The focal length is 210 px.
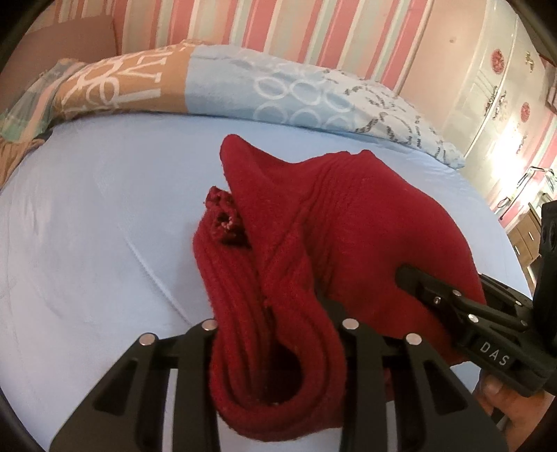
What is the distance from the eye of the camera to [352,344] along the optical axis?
0.073m

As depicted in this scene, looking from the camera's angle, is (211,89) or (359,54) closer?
(211,89)

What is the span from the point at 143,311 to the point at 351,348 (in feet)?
0.700

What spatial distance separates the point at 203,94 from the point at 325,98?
1.124ft

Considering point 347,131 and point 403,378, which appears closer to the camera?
point 403,378

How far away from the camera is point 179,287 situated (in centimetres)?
21.7

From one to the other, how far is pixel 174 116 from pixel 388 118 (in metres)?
0.685

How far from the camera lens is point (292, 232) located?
0.110 meters

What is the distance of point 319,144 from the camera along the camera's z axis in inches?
20.53

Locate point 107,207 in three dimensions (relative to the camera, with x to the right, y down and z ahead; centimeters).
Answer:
(-27.1, -3.3, 25.9)

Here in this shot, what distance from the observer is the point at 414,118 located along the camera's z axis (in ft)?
2.487

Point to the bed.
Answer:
[87, 216]

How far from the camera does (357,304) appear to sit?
115 millimetres

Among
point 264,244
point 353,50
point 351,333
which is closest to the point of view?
point 351,333

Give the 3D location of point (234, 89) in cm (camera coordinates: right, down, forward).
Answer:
(-11.8, -36.6, 47.4)

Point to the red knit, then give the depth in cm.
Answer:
[348,223], 13.4 cm

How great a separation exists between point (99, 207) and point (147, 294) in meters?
0.185

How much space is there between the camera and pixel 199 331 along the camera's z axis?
7.4 cm

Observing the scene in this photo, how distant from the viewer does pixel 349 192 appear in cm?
14.8
